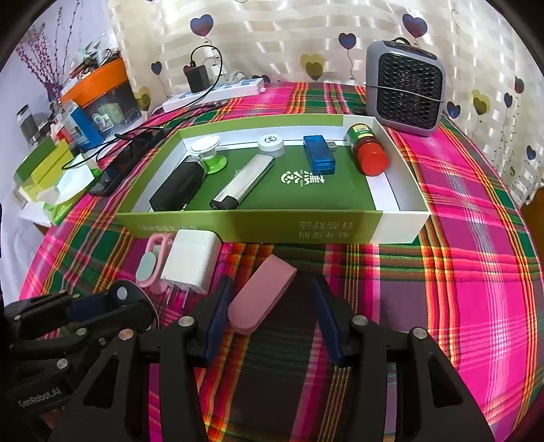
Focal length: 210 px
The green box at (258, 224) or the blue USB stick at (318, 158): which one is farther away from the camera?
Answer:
When the green box at (258, 224) and the blue USB stick at (318, 158) are compared by camera distance, the farther is the blue USB stick.
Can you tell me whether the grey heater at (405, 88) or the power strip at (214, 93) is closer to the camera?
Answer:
Of the grey heater at (405, 88) and the power strip at (214, 93), nearest the camera position is the grey heater.
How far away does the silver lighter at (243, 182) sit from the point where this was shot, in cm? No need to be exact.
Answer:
Along the camera's viewing axis, the silver lighter at (243, 182) is 18 cm out.
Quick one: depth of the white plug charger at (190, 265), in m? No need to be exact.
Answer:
The white plug charger at (190, 265) appears at a camera distance of 0.13 m.
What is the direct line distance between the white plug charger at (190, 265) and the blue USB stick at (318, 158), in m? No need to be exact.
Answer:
In the real scene, the white plug charger at (190, 265) and the blue USB stick at (318, 158) are separated by 0.14 m, point to point.
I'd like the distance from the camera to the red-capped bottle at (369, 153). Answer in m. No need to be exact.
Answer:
From the viewpoint of this photo, the red-capped bottle at (369, 153) is 0.16 m away.
